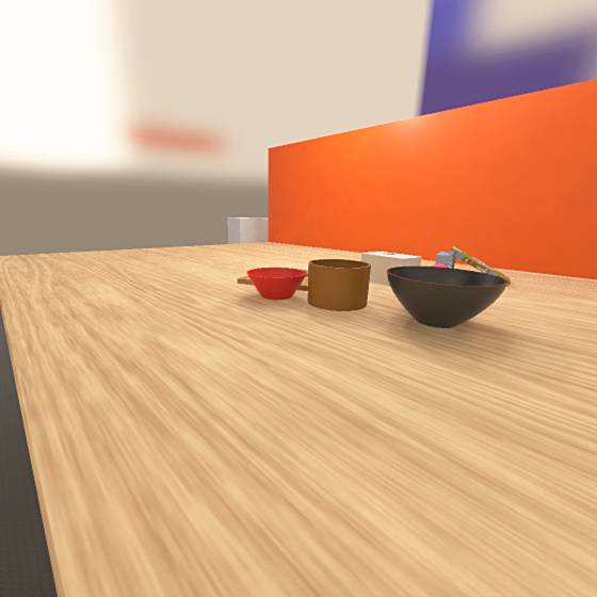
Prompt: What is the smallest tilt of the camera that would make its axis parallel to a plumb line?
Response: 75°.

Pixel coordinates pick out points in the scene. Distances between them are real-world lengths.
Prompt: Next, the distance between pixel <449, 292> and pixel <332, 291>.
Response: 16 centimetres.

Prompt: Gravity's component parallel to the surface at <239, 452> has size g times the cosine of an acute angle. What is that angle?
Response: 90°.

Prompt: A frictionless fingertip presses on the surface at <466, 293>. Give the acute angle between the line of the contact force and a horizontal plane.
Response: 16°.

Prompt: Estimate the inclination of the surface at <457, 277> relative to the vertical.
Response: 20°.

